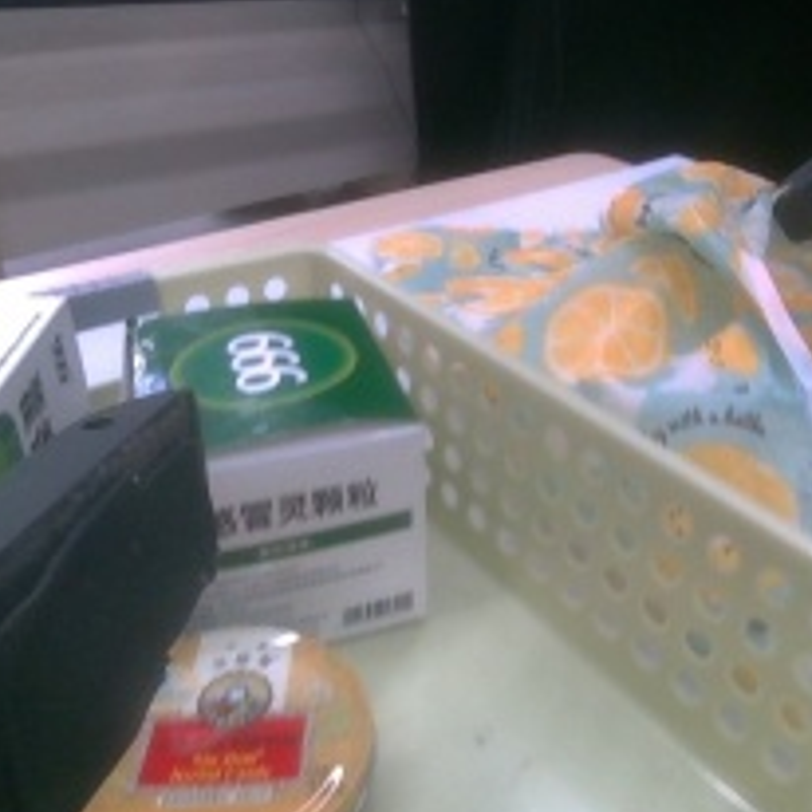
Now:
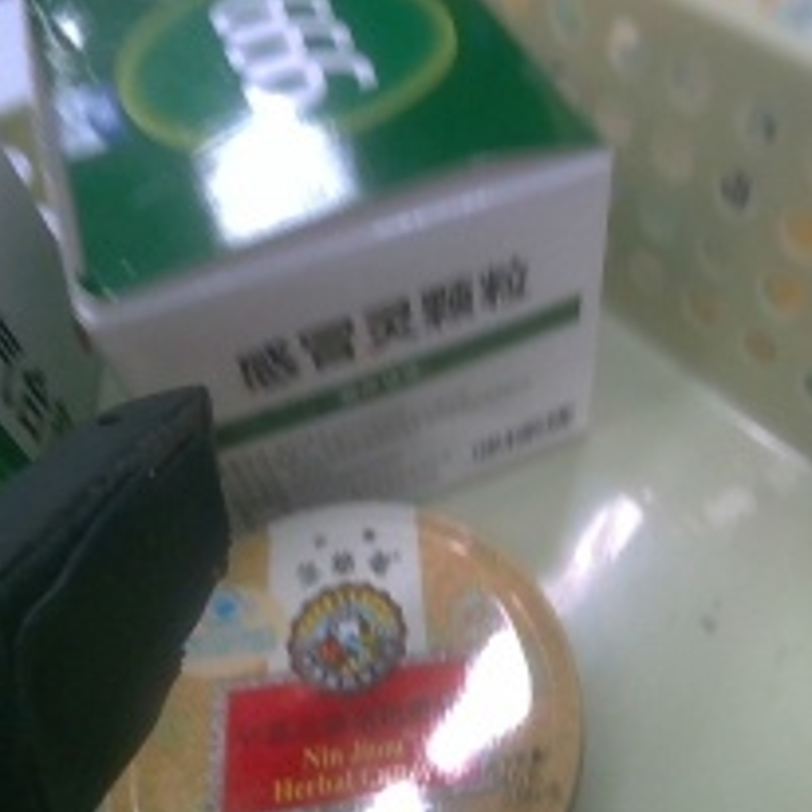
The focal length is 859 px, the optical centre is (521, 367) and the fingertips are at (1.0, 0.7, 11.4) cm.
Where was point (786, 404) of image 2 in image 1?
[556, 606]
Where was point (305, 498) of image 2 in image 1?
[227, 621]
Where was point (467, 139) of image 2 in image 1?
[342, 411]
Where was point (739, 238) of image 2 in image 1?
[521, 492]
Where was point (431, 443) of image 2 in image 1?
[314, 601]
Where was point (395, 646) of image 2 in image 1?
[264, 706]
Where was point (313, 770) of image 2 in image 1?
[198, 766]
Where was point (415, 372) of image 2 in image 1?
[306, 545]
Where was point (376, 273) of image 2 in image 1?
[287, 476]
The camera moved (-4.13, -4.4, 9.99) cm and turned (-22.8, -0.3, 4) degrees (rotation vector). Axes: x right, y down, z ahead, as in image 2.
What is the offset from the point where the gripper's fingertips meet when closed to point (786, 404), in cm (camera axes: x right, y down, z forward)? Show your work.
Same point in image 1: (556, 606)
Lens distortion: small
Corrected for the turn = (556, 606) rotated by (22.8, 0.3, -4) degrees = (564, 255)
Parallax in x = 564 − 786 = -222 px
Pixels from centre = 564 − 521 = 43 px
Depth = (focal length × move right − pixels from centre × move ahead) / parallax = (859 × (-4.13) − 43 × 9.99) / (-222) = (-3547.67 − 429.57) / (-222) = -3977.24 / (-222) = 17.9 cm
Right of the camera = (x − centre x) × depth / focal length = (786 − 521) × 17.9 / 859 = 5.5 cm
Down from the camera = (y − centre y) × depth / focal length = (404 − 367) × 17.9 / 859 = 0.8 cm
From the fingertips = (right, down, depth) − fingertips = (5.5, 0.8, 17.9) − (1.0, 0.7, 11.4) = (4.5, 0.1, 6.5) cm
Between the fingers? no
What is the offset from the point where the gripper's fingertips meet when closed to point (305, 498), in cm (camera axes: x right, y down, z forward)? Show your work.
Same point in image 1: (227, 621)
Lens distortion: small
Corrected for the turn = (227, 621) rotated by (22.8, 0.3, -4) degrees = (249, 291)
Parallax in y = 291 − 498 = -207 px
Pixels from centre = 291 − 367 = -76 px
Depth = (focal length × move down − pixels from centre × move ahead) / parallax = (859 × (-4.4) − (-76) × 9.99) / (-207) = (-3779.6 − (-759.24)) / (-207) = -3020.36 / (-207) = 14.6 cm
Right of the camera = (x − centre x) × depth / focal length = (305 − 521) × 14.6 / 859 = -3.7 cm
Down from the camera = (y − centre y) × depth / focal length = (498 − 367) × 14.6 / 859 = 2.2 cm
From the fingertips = (right, down, depth) − fingertips = (-3.7, 2.2, 14.6) − (1.0, 0.7, 11.4) = (-4.7, 1.5, 3.2) cm
Between the fingers? no
